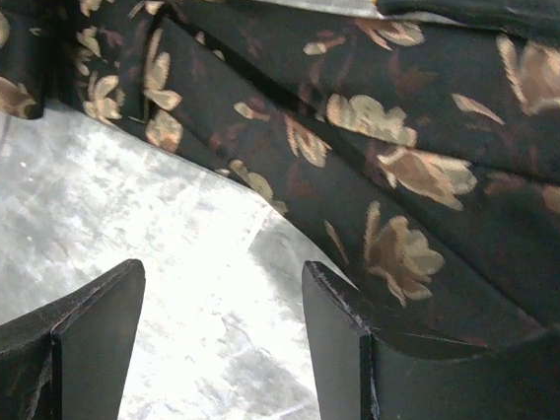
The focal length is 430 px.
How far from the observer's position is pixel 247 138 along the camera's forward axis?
154 mm

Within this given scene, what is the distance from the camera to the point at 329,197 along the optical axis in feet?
0.478

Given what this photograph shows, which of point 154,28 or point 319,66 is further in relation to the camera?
point 154,28

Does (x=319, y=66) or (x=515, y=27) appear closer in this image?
(x=515, y=27)

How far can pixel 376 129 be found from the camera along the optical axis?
148 mm

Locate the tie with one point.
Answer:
[404,150]

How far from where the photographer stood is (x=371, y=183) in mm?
142

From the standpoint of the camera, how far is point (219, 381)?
189 mm

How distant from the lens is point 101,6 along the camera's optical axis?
0.620ft

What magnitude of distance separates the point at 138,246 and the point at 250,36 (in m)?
0.111

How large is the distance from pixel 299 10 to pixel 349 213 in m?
0.076

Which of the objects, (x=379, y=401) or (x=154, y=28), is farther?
(x=154, y=28)

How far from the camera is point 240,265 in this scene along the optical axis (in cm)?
17.9

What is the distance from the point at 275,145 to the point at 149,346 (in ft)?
0.407

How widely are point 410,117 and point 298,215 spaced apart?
48mm

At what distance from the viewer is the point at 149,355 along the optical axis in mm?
207

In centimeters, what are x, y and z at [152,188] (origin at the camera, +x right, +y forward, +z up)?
(-6.1, 19.8, 1.0)

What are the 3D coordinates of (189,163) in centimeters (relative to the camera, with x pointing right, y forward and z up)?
(-4.0, 18.7, 2.1)
